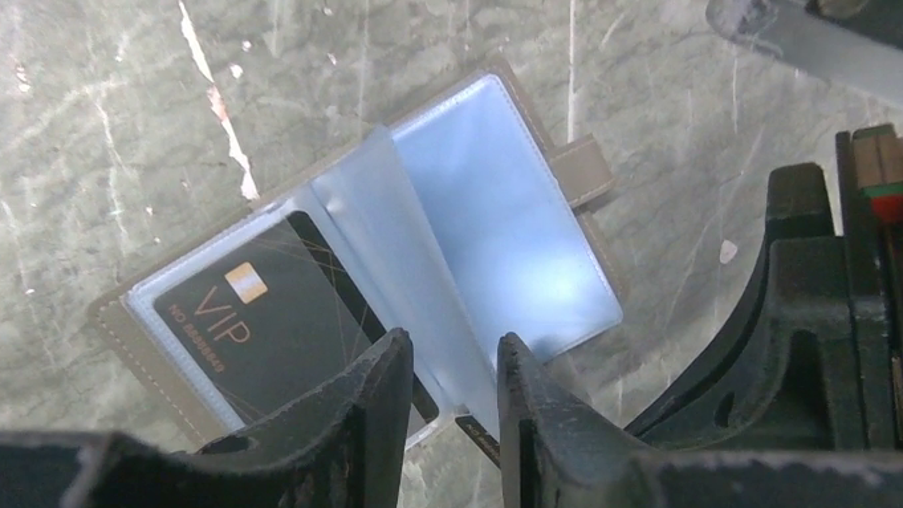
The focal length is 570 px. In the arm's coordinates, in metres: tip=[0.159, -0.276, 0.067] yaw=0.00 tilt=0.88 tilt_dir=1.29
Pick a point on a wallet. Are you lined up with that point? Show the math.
Wallet: pixel (426, 236)
Going straight down, the gripper lands at: (407, 314)
Offset right in the image ≈ 0.006 m
Offset up in the image ≈ 0.028 m
Image right, in the arm's axes = (cos(yaw), sin(yaw)) = (cos(0.00), sin(0.00)) = (1.000, 0.000)
Image up, in the arm's axes = (-sin(yaw), cos(yaw)) = (0.000, 1.000)
Move = offset right × image right + offset up × image up = 0.006 × (1.000, 0.000) + 0.028 × (0.000, 1.000) = (0.006, 0.028) m
New position = tip + move = (0.159, -0.276) + (0.006, 0.028) = (0.165, -0.248) m
Length of the move = √(0.006² + 0.028²) = 0.029 m
Lined up (within 0.02 m)? 0.029 ≥ 0.02, so no
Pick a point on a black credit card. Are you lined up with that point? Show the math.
Black credit card: pixel (269, 317)
Going straight down, the gripper lands at: (407, 314)
Offset right in the image ≈ -0.047 m
Offset up in the image ≈ 0.000 m
Image right, in the arm's axes = (cos(yaw), sin(yaw)) = (cos(0.00), sin(0.00)) = (1.000, 0.000)
Image up, in the arm's axes = (-sin(yaw), cos(yaw)) = (0.000, 1.000)
Move = offset right × image right + offset up × image up = -0.047 × (1.000, 0.000) + 0.000 × (0.000, 1.000) = (-0.047, 0.000) m
New position = tip + move = (0.159, -0.276) + (-0.047, 0.000) = (0.112, -0.276) m
Length of the move = √((-0.047)² + 0.000²) = 0.047 m
Lined up (within 0.02 m)? 0.047 ≥ 0.02, so no
